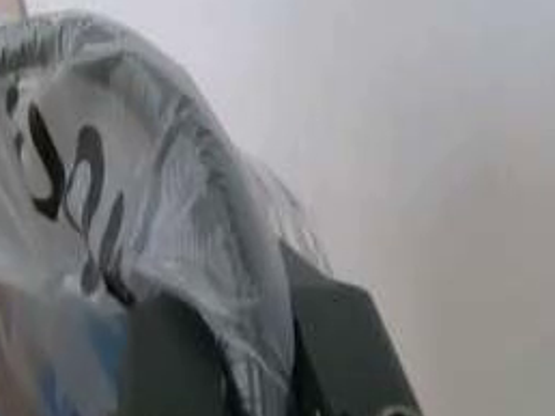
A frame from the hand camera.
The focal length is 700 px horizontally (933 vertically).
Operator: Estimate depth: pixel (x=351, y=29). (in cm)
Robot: 58.1 centimeters
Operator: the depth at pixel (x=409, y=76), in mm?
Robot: 556 millimeters
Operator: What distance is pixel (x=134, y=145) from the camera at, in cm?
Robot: 12.5 centimeters
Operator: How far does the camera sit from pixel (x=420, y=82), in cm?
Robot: 55.2 centimeters
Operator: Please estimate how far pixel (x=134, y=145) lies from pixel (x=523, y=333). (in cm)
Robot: 45.5 centimeters
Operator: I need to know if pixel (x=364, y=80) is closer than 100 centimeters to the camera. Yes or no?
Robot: yes
